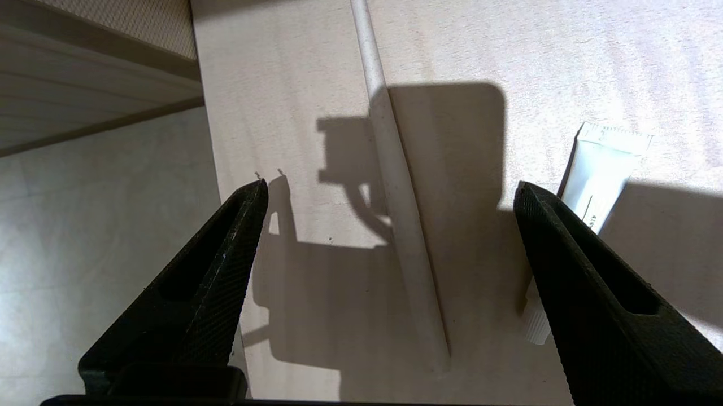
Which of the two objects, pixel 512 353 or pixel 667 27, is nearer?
pixel 667 27

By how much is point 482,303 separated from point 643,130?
0.243 ft

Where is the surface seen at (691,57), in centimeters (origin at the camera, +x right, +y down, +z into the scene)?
(9.2, -4.2, 10.3)

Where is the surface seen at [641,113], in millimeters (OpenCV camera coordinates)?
(83, -28, 108)

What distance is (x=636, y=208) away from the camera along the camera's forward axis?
0.367ft

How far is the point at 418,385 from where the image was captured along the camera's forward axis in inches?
5.66

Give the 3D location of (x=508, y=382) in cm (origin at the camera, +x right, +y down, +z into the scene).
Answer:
(5.3, 6.5, 13.4)

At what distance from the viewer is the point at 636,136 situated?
10.9 centimetres

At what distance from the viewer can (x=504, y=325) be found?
131 mm

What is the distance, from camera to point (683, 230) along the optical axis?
10.9 cm

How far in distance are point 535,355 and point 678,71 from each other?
99 mm

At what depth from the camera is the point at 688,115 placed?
0.10 metres

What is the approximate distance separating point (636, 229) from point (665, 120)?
3.3 cm

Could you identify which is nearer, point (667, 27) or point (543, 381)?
point (667, 27)

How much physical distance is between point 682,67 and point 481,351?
0.11m

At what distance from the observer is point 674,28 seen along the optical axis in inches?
4.07

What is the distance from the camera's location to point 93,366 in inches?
2.36

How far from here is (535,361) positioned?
130mm

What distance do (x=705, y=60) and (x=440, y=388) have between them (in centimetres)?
13.5
